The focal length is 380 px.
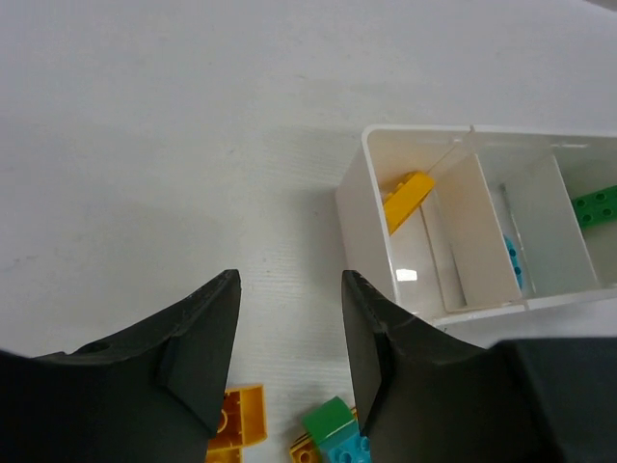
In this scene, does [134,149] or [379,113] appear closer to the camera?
[134,149]

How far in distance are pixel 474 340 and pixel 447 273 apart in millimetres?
64

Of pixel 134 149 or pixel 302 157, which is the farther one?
pixel 302 157

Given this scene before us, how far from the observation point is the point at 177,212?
301mm

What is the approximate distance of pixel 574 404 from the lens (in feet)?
0.10

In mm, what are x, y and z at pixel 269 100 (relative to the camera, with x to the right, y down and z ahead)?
(-39, -129, 358)

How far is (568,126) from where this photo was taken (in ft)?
1.55

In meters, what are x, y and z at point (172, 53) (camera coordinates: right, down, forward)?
(-0.128, -0.168, 0.344)

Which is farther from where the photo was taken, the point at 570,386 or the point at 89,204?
the point at 89,204

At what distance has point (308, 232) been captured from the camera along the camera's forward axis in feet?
1.07

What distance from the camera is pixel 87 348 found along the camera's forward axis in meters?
0.07

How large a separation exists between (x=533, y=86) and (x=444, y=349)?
1.730ft

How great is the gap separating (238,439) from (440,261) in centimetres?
23.3

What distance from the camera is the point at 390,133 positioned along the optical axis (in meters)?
0.27

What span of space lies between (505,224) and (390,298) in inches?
8.69

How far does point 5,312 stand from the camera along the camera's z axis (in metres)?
0.25

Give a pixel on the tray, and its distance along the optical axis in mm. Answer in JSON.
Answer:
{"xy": [352, 193], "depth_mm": 296}

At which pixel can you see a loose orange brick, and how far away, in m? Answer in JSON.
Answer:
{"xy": [236, 415], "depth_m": 0.214}

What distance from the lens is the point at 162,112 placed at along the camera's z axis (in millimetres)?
323
